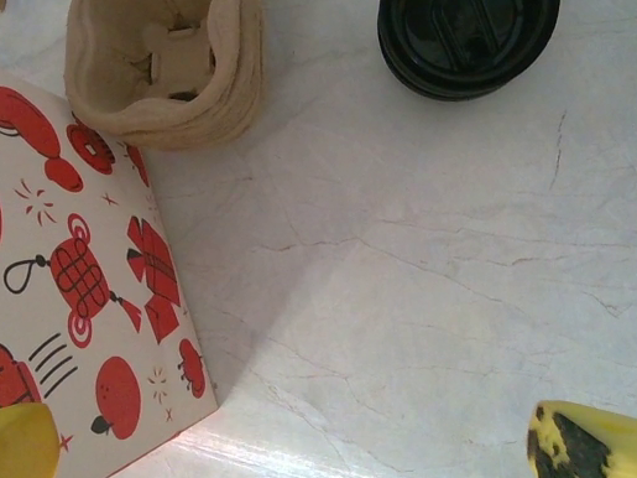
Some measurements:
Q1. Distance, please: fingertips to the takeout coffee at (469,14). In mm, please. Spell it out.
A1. Two hundred fifty-nine millimetres.

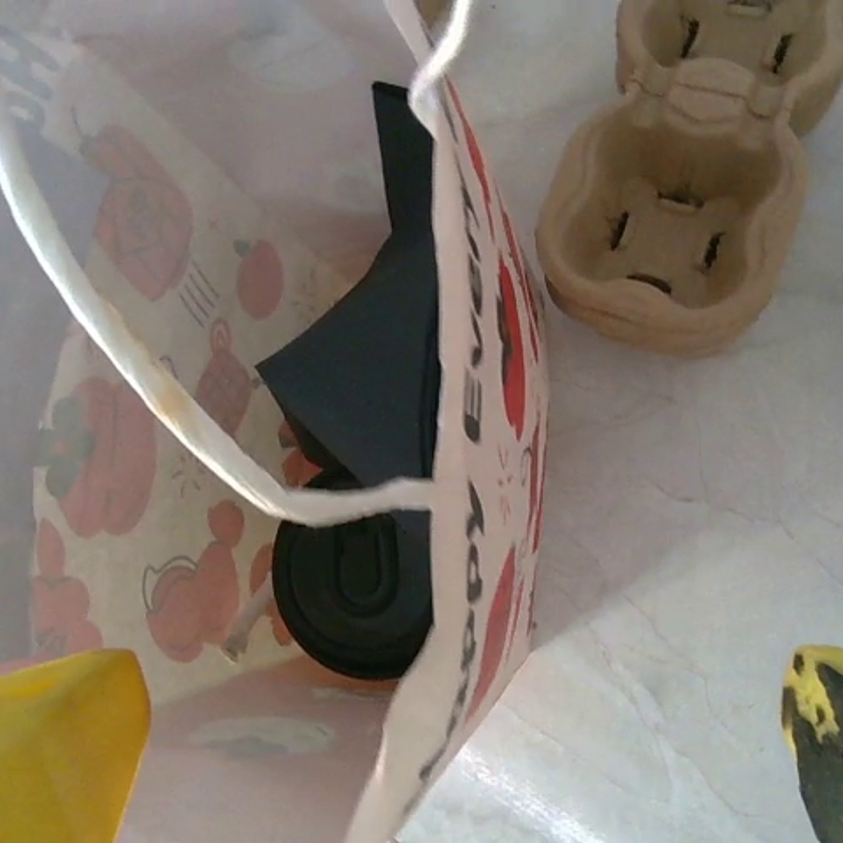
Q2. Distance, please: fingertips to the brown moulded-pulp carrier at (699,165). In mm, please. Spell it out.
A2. Two hundred ninety-eight millimetres.

